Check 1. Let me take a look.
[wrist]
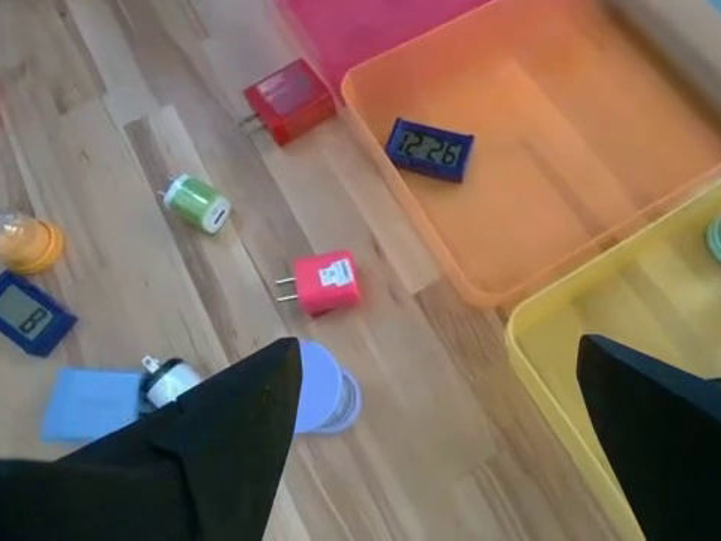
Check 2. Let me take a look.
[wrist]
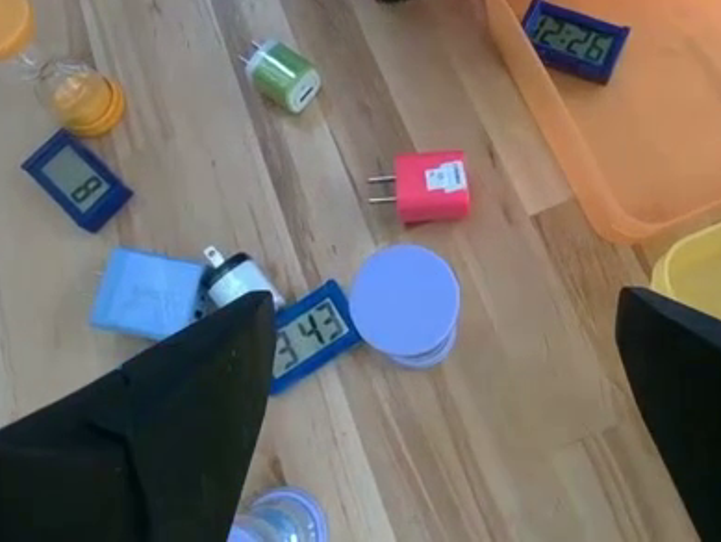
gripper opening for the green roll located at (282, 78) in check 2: 3.1 cm
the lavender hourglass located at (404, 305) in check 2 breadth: 4.2 cm
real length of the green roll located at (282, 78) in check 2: 4.5 cm
